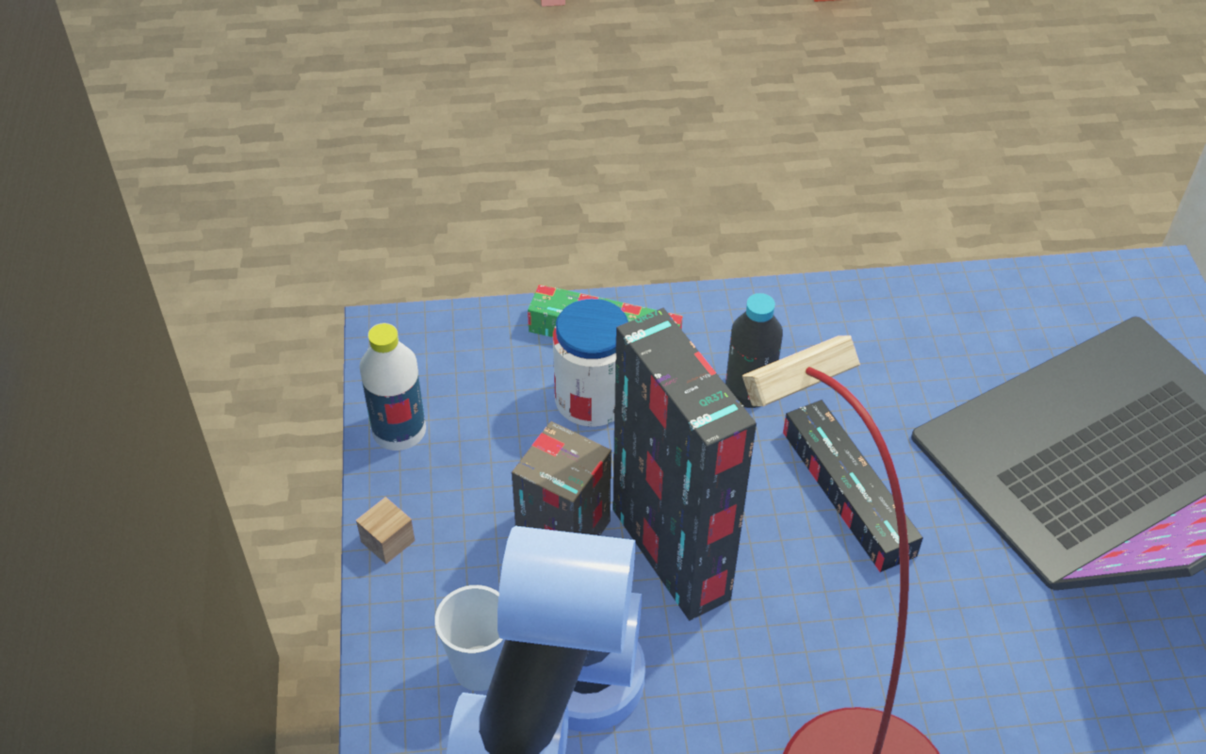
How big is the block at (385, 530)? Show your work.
True size ≈ 5.4 cm
Edges: (369, 510), (402, 550)
Apparent size = √((402 - 369)² + (550 - 510)²) = 52 px
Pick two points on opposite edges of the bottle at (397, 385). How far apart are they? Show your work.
True size ≈ 5.9 cm
Edges: (363, 392), (418, 381)
Apparent size = √((418 - 363)² + (392 - 381)²) = 56 px
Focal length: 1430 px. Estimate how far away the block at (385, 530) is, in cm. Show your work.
Depth = focal length · true size / apparent size = 1430 · 5.4 / 52 = 148.5 cm
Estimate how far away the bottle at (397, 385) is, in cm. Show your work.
Depth = focal length · true size / apparent size = 1430 · 5.9 / 56 = 150.7 cm
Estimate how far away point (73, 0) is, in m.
3.520
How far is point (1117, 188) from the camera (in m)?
3.106
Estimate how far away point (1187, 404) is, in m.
1.621
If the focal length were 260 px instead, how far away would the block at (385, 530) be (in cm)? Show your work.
Depth = focal length · true size / apparent size = 260 · 5.4 / 52 = 27.0 cm
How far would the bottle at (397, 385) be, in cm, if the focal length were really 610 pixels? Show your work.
Depth = focal length · true size / apparent size = 610 · 5.9 / 56 = 64.3 cm
